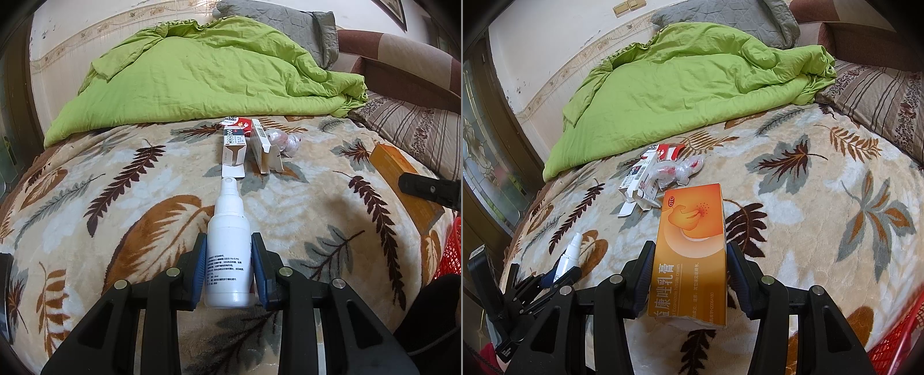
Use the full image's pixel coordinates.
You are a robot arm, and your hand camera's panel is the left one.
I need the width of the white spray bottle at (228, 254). 1.1 inches
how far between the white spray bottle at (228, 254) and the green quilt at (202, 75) 22.5 inches
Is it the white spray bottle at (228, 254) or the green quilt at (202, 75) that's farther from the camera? the green quilt
